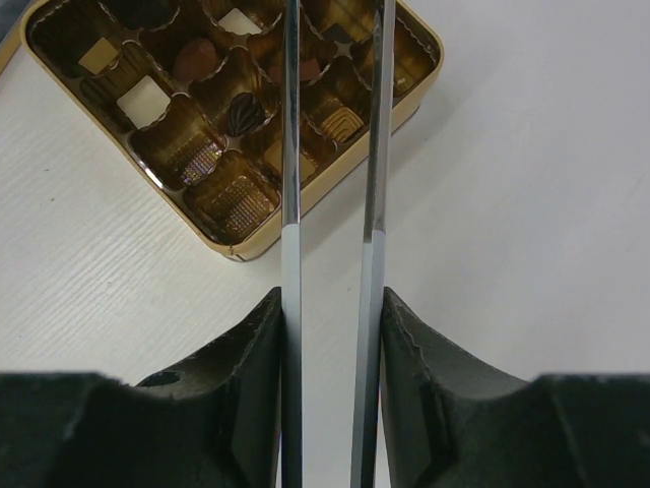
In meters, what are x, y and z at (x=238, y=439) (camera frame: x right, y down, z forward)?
(-0.013, 0.030, 0.068)

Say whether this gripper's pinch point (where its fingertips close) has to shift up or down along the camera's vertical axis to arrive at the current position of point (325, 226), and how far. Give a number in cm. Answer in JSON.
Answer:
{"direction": "up", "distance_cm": 2.9}

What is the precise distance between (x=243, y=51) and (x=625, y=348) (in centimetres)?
31.5

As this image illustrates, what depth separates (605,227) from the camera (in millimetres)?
306

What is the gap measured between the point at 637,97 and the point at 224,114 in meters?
0.304

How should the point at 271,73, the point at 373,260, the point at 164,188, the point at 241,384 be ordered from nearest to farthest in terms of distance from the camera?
the point at 241,384
the point at 373,260
the point at 164,188
the point at 271,73

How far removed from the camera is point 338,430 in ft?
0.903

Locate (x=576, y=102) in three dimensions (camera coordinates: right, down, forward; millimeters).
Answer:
(187, -105, 320)

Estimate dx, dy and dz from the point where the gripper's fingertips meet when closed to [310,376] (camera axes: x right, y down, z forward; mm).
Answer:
(-12, 67, 130)

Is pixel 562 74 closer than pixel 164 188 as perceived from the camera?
No

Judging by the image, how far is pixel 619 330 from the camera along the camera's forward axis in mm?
294

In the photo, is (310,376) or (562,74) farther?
(562,74)

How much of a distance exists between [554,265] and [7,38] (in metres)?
0.402

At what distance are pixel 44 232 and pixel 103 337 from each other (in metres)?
0.078

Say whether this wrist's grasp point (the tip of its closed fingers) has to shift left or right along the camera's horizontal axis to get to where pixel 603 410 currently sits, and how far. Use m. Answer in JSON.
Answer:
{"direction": "right", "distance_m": 0.018}

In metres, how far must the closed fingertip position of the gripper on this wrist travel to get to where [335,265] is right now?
0.142

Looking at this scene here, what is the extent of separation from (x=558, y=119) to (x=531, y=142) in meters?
0.029

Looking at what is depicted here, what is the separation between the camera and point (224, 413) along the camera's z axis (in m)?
0.060

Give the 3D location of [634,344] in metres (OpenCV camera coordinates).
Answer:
(0.213, 0.069, 0.294)

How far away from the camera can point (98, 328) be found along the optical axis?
0.911 ft

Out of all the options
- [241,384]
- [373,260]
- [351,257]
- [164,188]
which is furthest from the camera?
[351,257]

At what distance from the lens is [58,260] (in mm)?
283

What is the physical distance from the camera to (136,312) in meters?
0.280

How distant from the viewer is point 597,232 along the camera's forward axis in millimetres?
305

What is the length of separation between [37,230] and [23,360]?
81mm

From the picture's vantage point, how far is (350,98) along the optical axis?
272mm

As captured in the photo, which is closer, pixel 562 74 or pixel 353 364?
pixel 353 364
